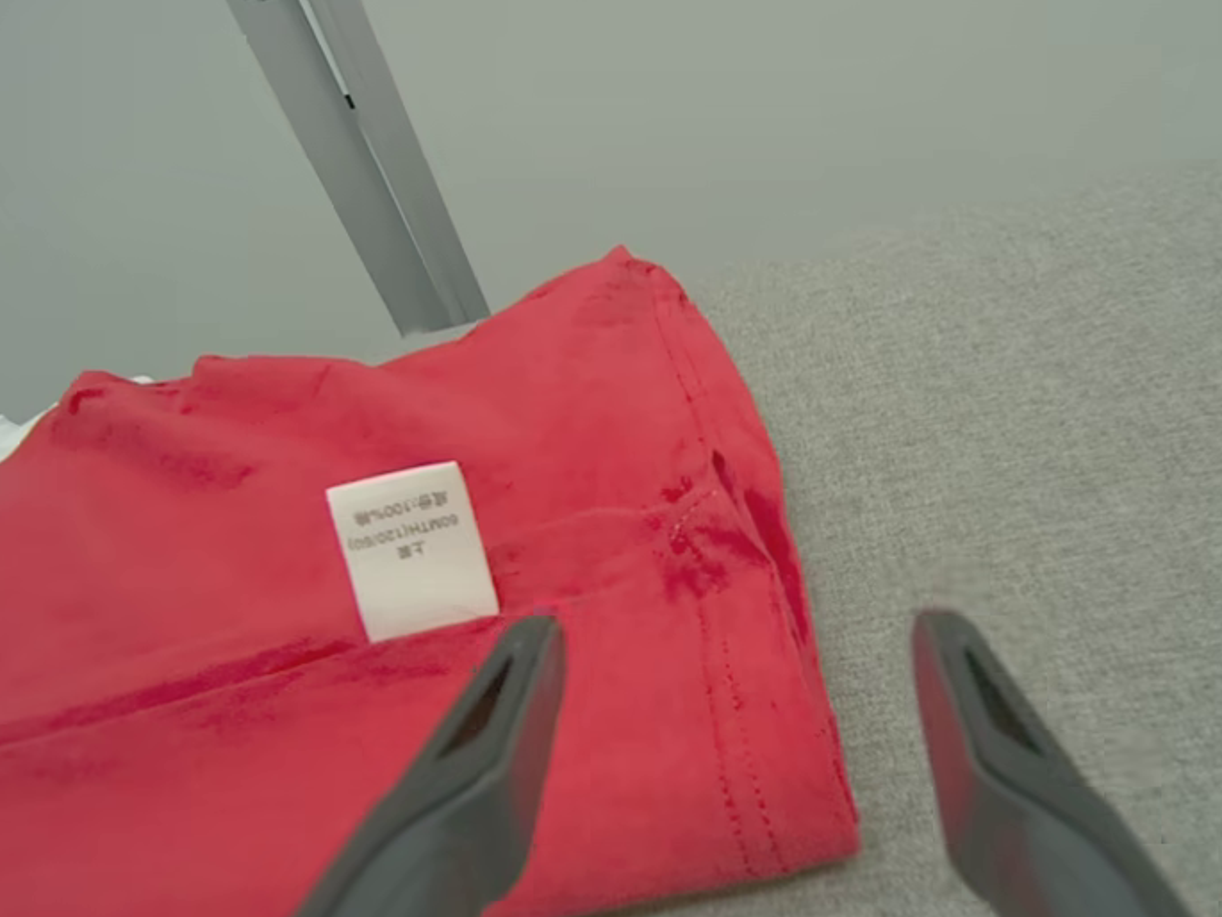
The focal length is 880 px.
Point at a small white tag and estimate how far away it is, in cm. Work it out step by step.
Location: (398, 512)
Opposite edges: (391, 473), (433, 627)
Size in pixels = √((433 − 391)² + (627 − 473)²) = 160 px
Physical size ≈ 3.2 cm
Distance = focal length × physical size / size in pixels = 880 × 3.2 / 160 = 17.6 cm
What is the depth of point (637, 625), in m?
0.17
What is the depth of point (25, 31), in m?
0.53
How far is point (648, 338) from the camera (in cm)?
25.1
